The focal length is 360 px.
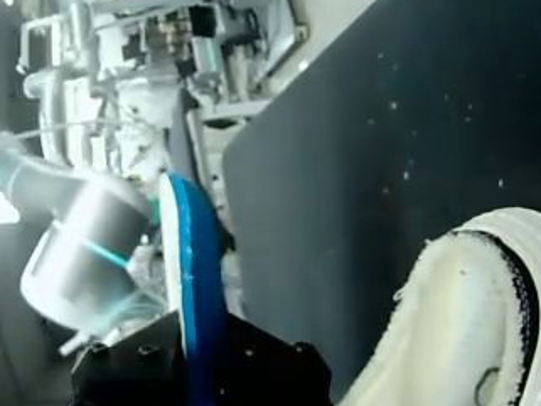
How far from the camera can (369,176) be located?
252mm

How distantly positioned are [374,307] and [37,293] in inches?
12.48

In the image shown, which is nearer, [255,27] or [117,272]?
[117,272]

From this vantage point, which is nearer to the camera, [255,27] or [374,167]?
[374,167]

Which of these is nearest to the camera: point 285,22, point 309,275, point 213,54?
point 309,275

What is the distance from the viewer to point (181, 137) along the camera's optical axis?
1.426m

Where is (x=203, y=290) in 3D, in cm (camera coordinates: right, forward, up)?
(-1.9, 9.9, -2.5)

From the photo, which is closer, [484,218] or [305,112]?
[484,218]

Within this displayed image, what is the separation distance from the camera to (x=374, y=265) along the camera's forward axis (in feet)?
0.859

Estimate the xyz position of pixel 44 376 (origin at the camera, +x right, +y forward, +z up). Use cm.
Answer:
(-279.4, 355.2, -233.8)

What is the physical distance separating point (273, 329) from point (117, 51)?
369.2cm

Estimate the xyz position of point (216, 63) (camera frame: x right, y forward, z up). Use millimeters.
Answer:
(-448, 2991, 1248)

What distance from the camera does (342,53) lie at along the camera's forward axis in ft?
0.814

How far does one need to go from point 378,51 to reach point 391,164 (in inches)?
2.86

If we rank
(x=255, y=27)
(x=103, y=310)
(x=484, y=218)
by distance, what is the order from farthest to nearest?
(x=255, y=27) → (x=103, y=310) → (x=484, y=218)

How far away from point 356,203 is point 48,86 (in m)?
1.370

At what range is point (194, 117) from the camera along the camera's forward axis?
1.297 meters

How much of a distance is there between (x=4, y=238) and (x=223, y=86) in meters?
3.077

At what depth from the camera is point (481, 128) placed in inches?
5.85

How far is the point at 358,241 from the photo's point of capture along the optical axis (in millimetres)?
282

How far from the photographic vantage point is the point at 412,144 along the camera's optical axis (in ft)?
0.662

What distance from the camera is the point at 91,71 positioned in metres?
1.595

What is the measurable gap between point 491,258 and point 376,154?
143 mm
